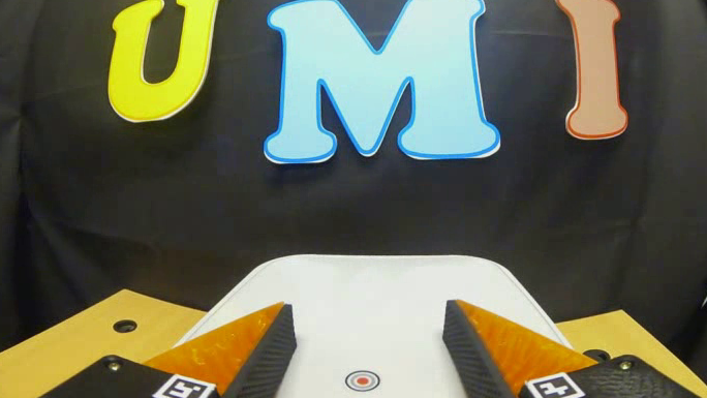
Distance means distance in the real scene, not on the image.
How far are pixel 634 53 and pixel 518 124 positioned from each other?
1.024ft

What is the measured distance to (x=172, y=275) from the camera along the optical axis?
61.7 cm

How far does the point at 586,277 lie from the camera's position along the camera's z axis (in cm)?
50.7

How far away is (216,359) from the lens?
0.09 meters

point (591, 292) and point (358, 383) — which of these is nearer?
point (358, 383)

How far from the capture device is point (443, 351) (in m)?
0.13

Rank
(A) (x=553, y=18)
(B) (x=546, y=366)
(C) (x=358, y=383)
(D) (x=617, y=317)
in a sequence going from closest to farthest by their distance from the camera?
(B) (x=546, y=366) → (C) (x=358, y=383) → (A) (x=553, y=18) → (D) (x=617, y=317)

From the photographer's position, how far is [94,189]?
1.924 feet

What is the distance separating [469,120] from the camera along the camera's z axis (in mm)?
430

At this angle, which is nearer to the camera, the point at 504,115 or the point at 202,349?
the point at 202,349

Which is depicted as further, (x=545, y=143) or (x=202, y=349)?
(x=545, y=143)

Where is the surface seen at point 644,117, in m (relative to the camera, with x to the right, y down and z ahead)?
(0.529, -0.153, 0.408)

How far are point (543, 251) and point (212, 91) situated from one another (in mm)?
647

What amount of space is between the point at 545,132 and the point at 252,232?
51.4 cm

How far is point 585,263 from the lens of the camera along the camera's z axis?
500mm

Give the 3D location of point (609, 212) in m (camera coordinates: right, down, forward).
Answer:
(0.462, 0.041, 0.469)

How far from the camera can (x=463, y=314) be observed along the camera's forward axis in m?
0.13

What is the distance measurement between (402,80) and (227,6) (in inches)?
13.74

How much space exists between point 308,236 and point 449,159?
261mm

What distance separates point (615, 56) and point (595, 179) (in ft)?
0.83

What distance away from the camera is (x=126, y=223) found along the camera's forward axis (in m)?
0.59

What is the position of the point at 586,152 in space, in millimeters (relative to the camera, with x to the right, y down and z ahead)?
(388, -79, 446)

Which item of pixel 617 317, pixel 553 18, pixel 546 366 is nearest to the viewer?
pixel 546 366
